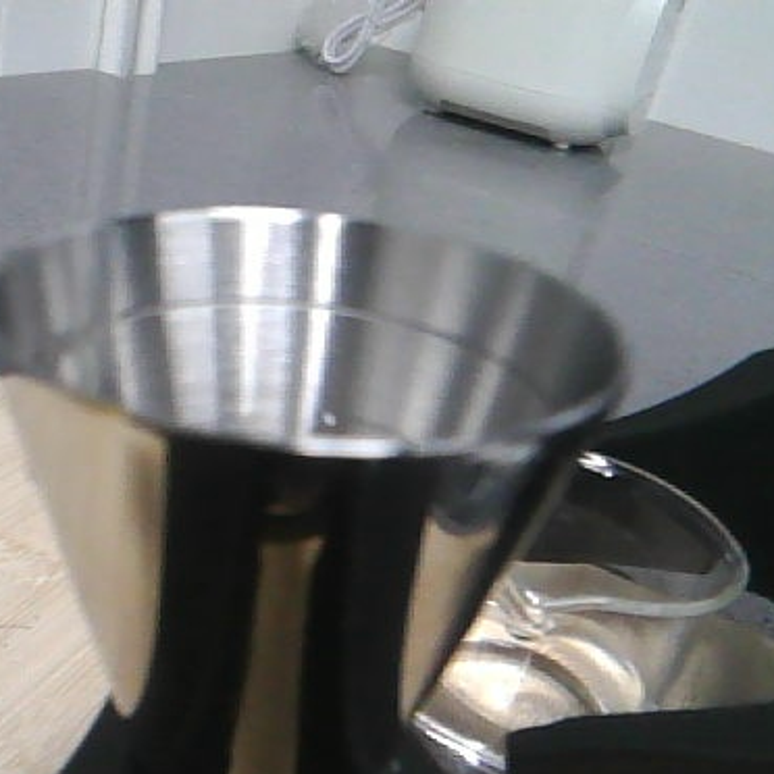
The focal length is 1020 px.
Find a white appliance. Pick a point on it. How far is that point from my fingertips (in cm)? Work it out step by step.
Where the fingertips would meet: pixel (249, 749), depth ≈ 11.6 cm
White appliance: pixel (558, 71), depth ≈ 85.0 cm
Ahead = object depth - fingertip depth = 85.0 - 11.6 = 73.4 cm
Right of the fingertips ≈ 25.2 cm
Down from the fingertips ≈ -35.0 cm
Straight-line distance = √(ahead² + right² + down²) = √(73.4² + 25.2² + (-35.0)²) = 85.1 cm
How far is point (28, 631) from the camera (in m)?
0.216
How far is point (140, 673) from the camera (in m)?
0.075
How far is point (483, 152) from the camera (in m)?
0.829
